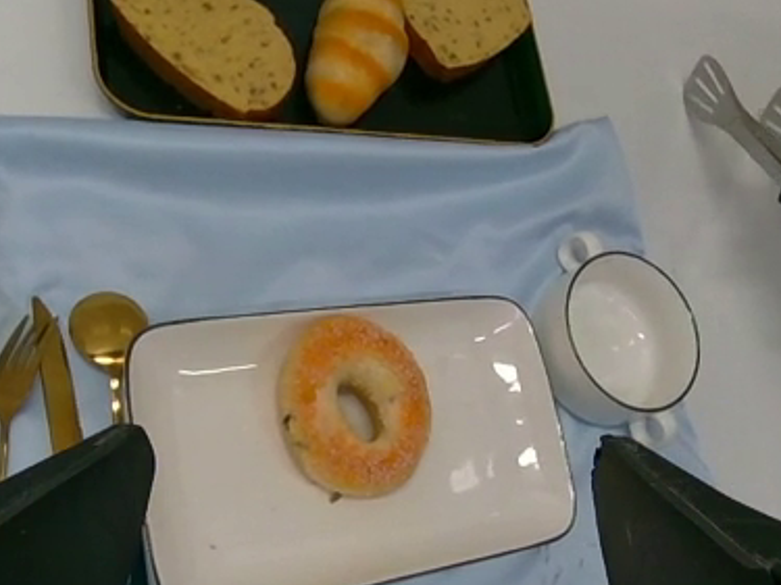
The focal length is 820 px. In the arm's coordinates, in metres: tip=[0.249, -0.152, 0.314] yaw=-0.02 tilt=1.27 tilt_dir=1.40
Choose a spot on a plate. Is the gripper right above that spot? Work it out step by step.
Plate: pixel (234, 548)
Going straight down, the gripper lands at: (128, 577)
Gap right in the picture ≈ 0.050 m
Gap up in the picture ≈ 0.016 m
Picture right, in the arm's axes = (cos(yaw), sin(yaw)) = (cos(-0.02), sin(-0.02)) = (1.000, -0.020)
Picture up, in the arm's axes = (-sin(yaw), cos(yaw)) = (0.020, 1.000)
Move = gap right × picture right + gap up × picture up = 0.050 × (1.000, -0.020) + 0.016 × (0.020, 1.000) = (0.050, 0.015) m
Target = tip + move = (0.249, -0.152) + (0.050, 0.015) = (0.299, -0.137) m
Distance to move = √(0.050² + 0.015²) = 0.052 m
Lined up (within 0.02 m)? 0.052 ≥ 0.02, so no
